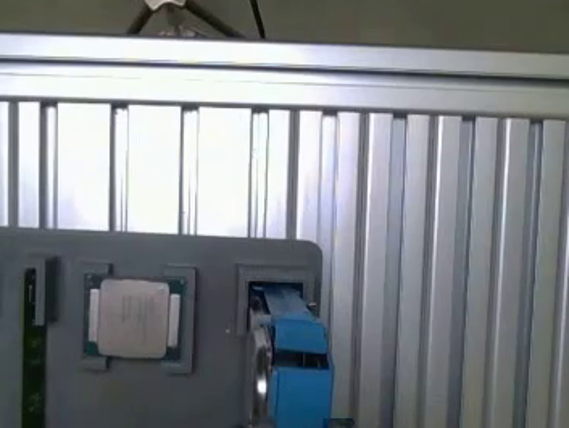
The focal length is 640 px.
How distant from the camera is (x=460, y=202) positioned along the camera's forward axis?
1.237 ft

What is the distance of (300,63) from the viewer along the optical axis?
14.32 inches

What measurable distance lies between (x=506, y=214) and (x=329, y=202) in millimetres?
104

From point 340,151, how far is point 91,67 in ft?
0.485

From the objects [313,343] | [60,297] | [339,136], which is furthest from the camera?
[339,136]

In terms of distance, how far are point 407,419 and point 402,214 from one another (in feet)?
0.395

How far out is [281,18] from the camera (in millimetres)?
1154

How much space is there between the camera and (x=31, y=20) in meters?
1.143

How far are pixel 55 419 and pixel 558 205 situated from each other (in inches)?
12.38

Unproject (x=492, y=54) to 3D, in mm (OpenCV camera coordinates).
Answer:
(118, -90, 374)

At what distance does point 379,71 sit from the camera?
0.370 m

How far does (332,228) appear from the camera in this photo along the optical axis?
1.206ft

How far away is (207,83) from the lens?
36.1 cm

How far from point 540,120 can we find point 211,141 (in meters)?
0.191

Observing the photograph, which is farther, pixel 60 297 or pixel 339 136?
pixel 339 136

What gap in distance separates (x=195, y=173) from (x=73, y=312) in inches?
4.06

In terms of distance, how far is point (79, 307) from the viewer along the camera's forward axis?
0.345 metres

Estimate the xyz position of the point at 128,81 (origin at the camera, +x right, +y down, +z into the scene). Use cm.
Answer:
(-8.7, -7.3, 35.7)

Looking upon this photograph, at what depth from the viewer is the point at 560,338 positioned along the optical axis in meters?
0.381

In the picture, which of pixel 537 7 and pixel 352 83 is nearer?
pixel 352 83

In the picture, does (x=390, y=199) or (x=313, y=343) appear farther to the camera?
(x=390, y=199)

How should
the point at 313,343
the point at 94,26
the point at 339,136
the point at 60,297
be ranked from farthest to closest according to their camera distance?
the point at 94,26 → the point at 339,136 → the point at 60,297 → the point at 313,343

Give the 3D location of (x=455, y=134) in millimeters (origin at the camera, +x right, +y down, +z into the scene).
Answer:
(97, -45, 373)
